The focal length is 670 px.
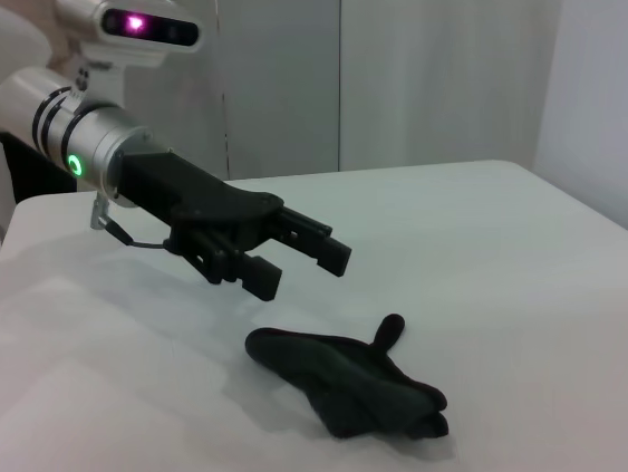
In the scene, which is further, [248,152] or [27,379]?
[248,152]

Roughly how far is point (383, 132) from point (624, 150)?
3.341ft

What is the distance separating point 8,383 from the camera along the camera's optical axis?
44.2 centimetres

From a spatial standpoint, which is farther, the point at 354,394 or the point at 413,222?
the point at 413,222

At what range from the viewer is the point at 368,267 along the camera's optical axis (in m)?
0.598

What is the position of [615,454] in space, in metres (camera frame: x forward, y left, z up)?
(0.394, -0.175, -0.127)

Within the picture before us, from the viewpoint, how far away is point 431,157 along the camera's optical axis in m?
1.478

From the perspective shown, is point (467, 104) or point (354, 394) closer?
point (354, 394)

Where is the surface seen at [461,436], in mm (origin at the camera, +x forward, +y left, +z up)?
(404, -88, -120)

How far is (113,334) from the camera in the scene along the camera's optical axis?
494 millimetres

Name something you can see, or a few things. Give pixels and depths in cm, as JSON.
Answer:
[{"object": "crumpled black-dark green cloth rag", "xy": [349, 378], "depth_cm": 40.8}, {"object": "plain white table", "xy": [538, 267], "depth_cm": 60.7}]

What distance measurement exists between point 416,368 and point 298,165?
1.617m

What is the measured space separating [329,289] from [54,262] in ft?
0.787

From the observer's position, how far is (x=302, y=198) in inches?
29.18

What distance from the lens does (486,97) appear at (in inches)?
48.45

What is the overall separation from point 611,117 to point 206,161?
4.642 ft

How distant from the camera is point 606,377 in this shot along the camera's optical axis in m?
0.462

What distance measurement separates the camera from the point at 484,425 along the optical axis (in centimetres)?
41.4
